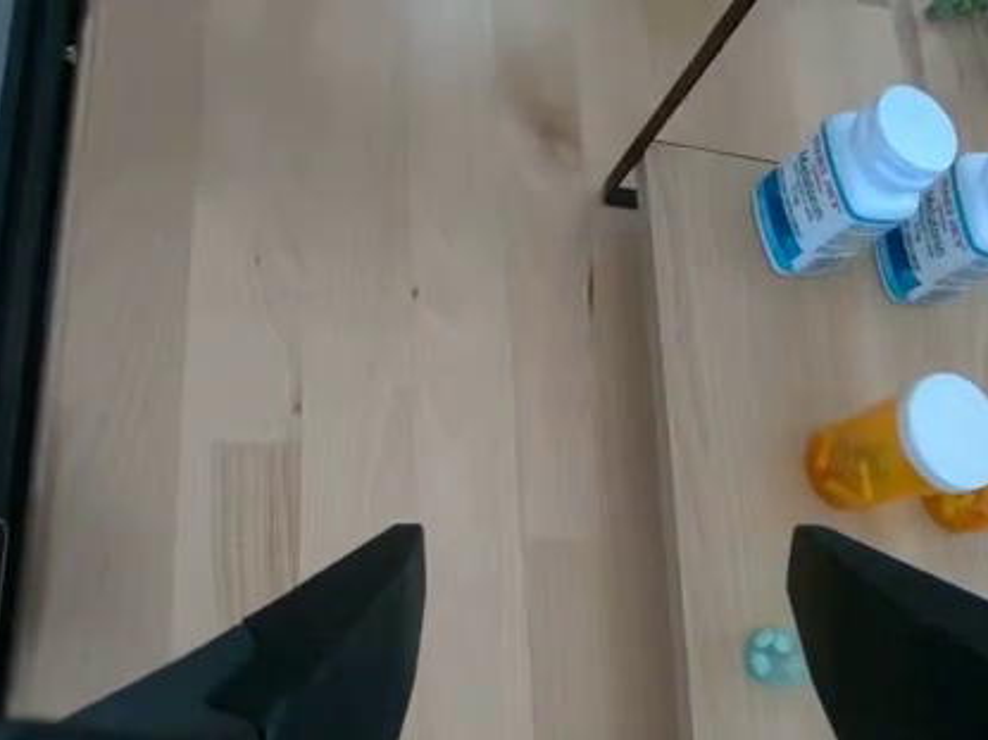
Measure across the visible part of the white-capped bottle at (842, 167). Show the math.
Real size ≈ 5.1 cm
Endpoints: (818, 132), (887, 231)
Apparent size = √((887 - 818)² + (231 - 132)²) = 121 px
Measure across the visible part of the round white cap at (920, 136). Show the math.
Real size ≈ 3.9 cm
Endpoints: (874, 102), (953, 161)
Apparent size = √((953 - 874)² + (161 - 102)²) = 99 px
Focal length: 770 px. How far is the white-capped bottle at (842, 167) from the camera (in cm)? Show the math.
Distance from the camera = focal length × real size / apparent size = 770 × 5.1 / 121 = 32.5 cm
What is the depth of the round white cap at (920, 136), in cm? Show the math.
Distance from the camera = focal length × real size / apparent size = 770 × 3.9 / 99 = 30.3 cm
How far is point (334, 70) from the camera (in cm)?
37.5
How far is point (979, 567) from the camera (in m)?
0.356
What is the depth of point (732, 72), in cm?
45.7
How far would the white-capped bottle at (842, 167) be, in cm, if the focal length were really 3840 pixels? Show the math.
Distance from the camera = focal length × real size / apparent size = 3840 × 5.1 / 121 = 161.9 cm
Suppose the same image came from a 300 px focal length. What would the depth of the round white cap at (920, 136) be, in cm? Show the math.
Distance from the camera = focal length × real size / apparent size = 300 × 3.9 / 99 = 11.8 cm
